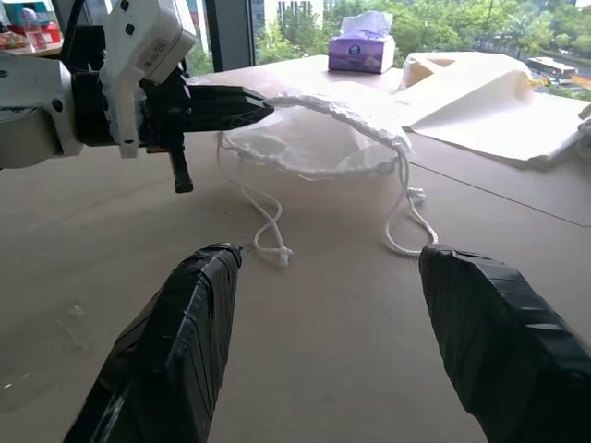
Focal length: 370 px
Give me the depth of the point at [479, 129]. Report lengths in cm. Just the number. 44.1
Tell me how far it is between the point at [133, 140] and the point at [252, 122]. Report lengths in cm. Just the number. 9.7
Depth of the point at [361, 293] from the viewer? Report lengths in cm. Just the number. 21.7
